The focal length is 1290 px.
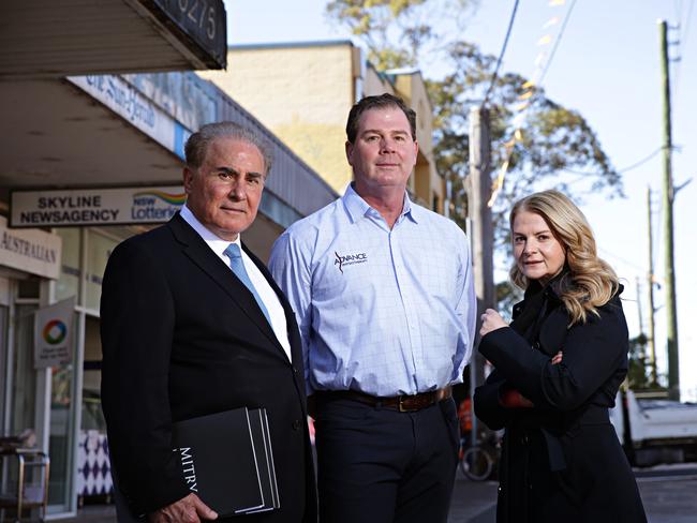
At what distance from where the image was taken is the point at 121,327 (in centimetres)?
388

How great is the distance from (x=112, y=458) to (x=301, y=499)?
2.12ft

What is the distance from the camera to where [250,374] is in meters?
4.04

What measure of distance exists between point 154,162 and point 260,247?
24.0 ft

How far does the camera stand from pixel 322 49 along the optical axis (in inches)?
1227

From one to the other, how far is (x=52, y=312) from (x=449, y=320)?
1055 centimetres

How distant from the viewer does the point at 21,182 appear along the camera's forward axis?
13.8m

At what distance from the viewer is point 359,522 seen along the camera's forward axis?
4.59m

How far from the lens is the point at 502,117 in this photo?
39000 mm

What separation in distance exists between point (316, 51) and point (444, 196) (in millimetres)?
11458

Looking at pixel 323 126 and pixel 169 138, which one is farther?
pixel 323 126

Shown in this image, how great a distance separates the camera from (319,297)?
4918 millimetres

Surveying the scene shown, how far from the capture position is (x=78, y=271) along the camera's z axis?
53.3ft

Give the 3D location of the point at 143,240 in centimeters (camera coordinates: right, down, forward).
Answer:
(-65, -7, 407)

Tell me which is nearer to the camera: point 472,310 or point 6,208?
point 472,310

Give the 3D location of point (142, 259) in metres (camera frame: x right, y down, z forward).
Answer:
(-0.64, 0.00, 3.98)

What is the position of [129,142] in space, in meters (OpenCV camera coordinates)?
(-2.02, -1.10, 11.91)

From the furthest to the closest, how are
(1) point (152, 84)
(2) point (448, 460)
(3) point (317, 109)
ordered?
(3) point (317, 109) > (1) point (152, 84) > (2) point (448, 460)

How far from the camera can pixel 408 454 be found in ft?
15.4

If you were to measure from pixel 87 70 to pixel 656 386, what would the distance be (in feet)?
107

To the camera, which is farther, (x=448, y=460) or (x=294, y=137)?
(x=294, y=137)

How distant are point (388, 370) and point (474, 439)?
17.4 metres

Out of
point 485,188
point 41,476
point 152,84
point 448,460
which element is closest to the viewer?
point 448,460
